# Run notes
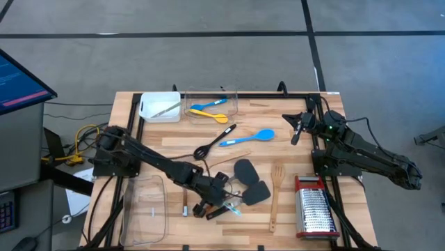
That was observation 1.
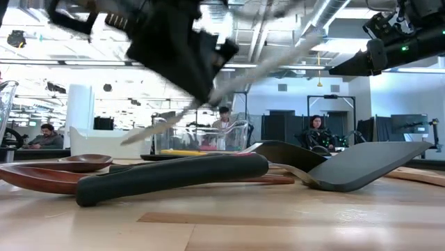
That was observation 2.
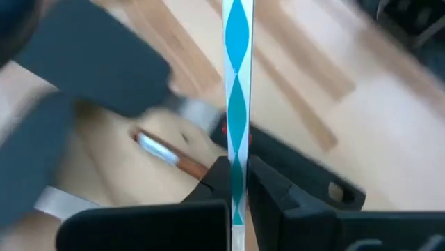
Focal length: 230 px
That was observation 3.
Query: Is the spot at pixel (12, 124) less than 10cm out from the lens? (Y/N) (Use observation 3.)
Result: N
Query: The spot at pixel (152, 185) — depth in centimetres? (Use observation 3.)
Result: The depth is 18.3cm.
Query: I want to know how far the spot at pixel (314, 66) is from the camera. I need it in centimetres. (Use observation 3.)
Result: 20.1cm from the camera.
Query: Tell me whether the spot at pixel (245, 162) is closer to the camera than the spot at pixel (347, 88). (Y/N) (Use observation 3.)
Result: Y
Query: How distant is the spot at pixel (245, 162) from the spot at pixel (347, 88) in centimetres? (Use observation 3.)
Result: Somewhere around 14.8cm.
